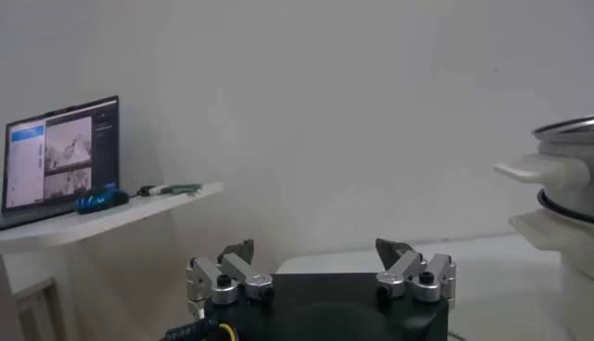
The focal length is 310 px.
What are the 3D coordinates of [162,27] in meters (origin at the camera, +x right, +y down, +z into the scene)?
(-0.335, -0.357, 0.739)

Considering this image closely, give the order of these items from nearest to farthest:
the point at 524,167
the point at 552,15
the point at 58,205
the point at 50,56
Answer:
the point at 524,167 < the point at 552,15 < the point at 58,205 < the point at 50,56

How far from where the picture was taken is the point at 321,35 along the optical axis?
64.9cm

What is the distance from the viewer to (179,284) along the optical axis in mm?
816

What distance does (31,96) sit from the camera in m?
0.859

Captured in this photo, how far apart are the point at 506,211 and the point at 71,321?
1216 mm

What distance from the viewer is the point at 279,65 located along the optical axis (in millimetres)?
680

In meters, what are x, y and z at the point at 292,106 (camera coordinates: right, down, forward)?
(-0.016, -0.151, 0.684)

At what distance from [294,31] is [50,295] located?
1.059 m

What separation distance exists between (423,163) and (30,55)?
3.537 feet

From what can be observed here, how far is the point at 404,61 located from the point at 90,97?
801mm

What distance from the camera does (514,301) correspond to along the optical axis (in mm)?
392

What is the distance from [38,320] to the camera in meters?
0.907

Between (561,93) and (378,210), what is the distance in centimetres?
40.1

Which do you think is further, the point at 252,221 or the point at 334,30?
the point at 252,221

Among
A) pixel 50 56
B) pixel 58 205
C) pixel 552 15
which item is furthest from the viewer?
pixel 50 56

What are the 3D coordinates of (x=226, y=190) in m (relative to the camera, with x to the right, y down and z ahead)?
(-0.179, 0.042, 0.750)

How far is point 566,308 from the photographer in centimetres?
30.2

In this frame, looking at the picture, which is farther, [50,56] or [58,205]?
[50,56]

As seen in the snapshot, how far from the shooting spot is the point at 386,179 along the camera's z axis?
65.5 centimetres

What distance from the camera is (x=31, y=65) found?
84.7 centimetres

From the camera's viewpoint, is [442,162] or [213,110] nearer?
[442,162]

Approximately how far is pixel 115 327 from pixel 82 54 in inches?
30.50
